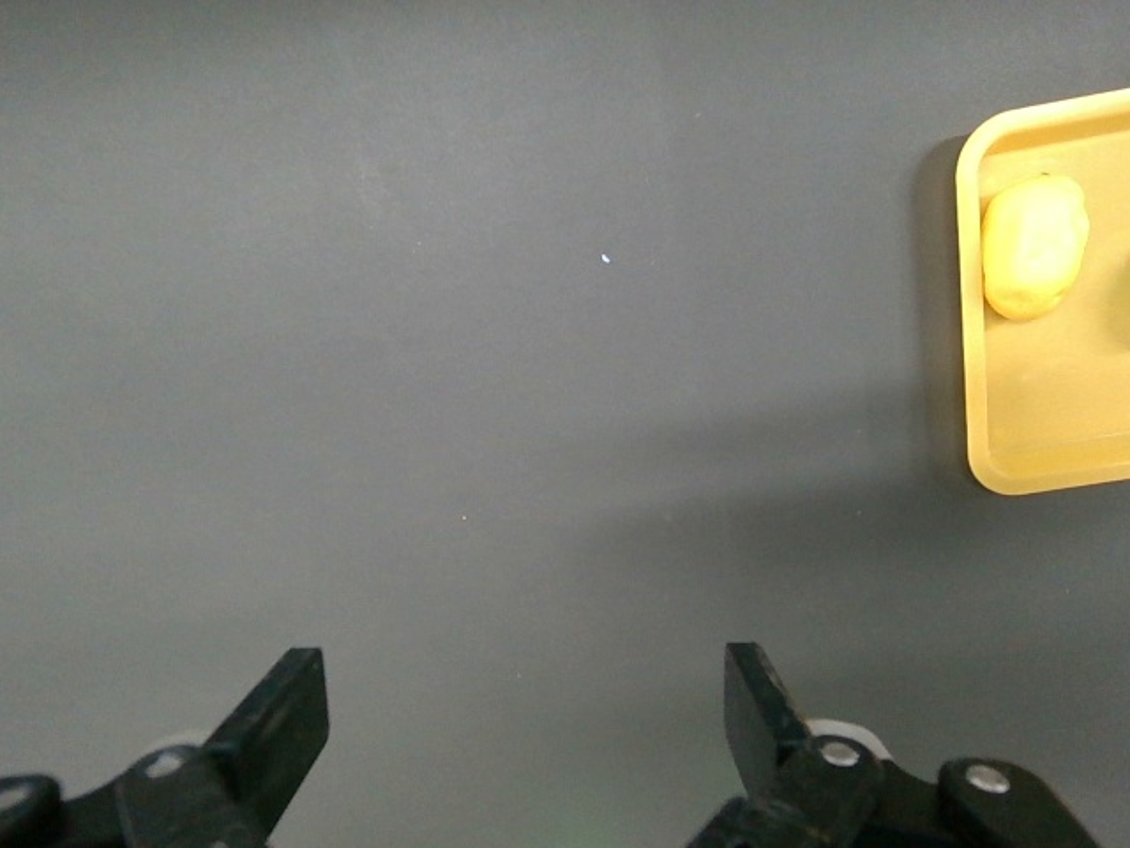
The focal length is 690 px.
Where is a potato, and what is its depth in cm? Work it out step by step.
Pixel: (1033, 246)
Edge pixels: (1036, 179), (1036, 318)
Size in pixels = 318 - 179 = 139 px
Real size: about 9.1 cm
Distance from the camera = focal length * real size / size in pixels = 690 * 9.1 / 139 = 45.2 cm
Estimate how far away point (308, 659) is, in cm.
14.4
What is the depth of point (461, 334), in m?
0.509
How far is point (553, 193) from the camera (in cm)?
48.5
